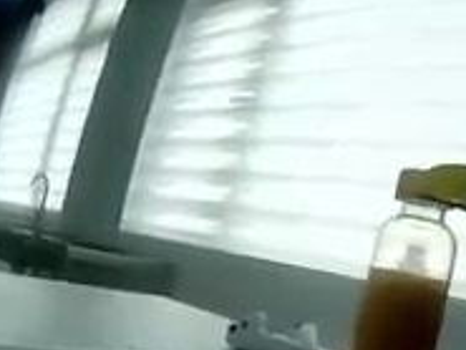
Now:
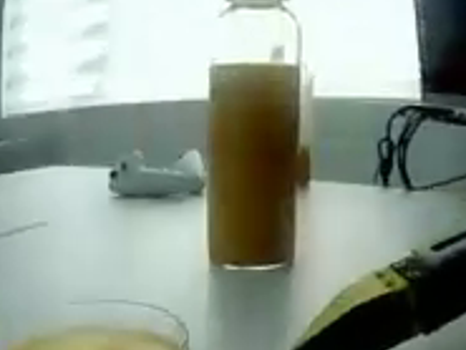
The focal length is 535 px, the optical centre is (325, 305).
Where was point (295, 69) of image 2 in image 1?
[445, 285]
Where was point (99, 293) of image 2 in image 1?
out of view
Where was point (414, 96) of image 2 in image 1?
out of view
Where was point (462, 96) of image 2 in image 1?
out of view
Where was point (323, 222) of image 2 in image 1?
out of view
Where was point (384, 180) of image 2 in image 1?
out of view
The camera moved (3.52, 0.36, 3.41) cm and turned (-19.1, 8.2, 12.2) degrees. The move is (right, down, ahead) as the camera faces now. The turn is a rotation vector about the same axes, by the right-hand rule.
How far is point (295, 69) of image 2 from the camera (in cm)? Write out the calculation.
Same point in image 1: (445, 285)
Lens distortion: too large to triangulate
Estimated depth ≈ 35.3 cm
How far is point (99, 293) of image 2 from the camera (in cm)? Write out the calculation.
Same point in image 1: out of view, so can't triangulate
Estimated depth ≈ 32.5 cm
